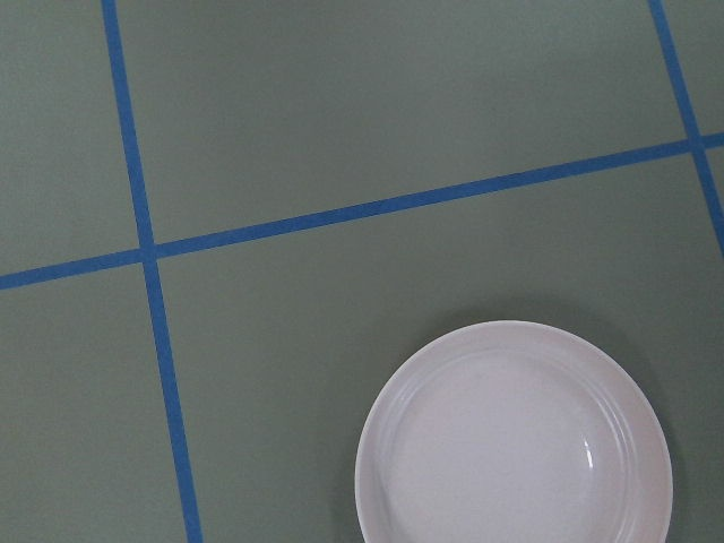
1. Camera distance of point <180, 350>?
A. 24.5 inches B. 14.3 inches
B
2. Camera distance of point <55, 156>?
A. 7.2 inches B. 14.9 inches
B
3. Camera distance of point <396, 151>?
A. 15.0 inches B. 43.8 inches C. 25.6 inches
A
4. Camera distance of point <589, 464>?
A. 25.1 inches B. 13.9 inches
B
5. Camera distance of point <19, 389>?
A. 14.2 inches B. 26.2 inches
A
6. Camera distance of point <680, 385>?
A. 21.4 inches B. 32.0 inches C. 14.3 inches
C
